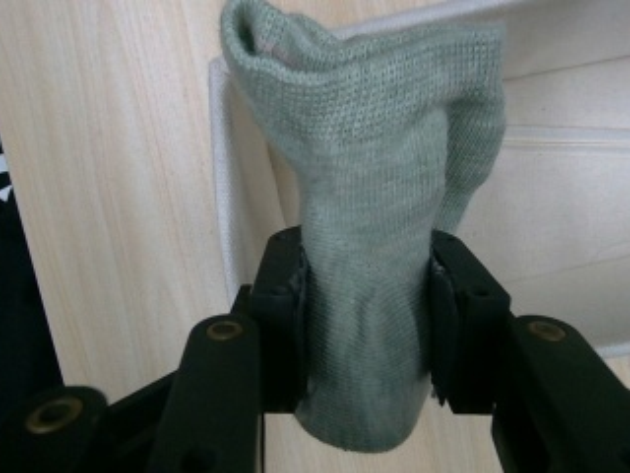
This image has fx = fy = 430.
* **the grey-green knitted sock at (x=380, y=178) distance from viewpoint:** 8 cm.
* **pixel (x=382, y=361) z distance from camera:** 8 cm.
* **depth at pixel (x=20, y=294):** 27 cm.
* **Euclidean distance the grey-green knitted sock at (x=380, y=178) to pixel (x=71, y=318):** 21 cm.
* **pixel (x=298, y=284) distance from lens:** 8 cm.
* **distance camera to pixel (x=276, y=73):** 7 cm.
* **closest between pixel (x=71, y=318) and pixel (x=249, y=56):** Pixel (x=249, y=56).
